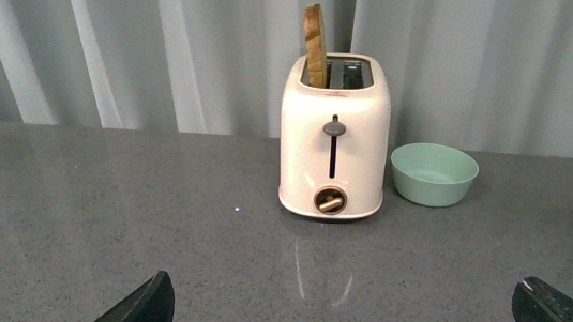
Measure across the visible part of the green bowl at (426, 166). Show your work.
Real size ≈ 11.5 cm
Edge pixels: (393, 174), (477, 174)
Apparent size = 477 - 393 = 84 px
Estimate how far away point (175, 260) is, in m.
0.481
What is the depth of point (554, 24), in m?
0.620
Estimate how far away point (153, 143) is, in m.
0.760
